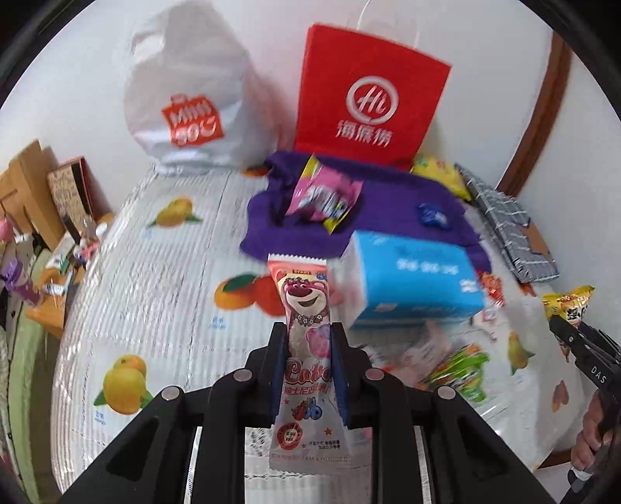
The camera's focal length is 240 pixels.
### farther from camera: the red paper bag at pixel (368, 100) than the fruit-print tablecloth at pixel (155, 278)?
yes

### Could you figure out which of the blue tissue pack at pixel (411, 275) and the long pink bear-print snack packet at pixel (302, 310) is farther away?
the blue tissue pack

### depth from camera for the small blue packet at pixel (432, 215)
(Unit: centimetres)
about 35.2 cm

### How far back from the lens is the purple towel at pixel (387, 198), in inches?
about 15.1 in

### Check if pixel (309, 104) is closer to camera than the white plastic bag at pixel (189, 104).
no

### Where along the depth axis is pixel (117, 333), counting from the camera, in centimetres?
about 18.6 cm

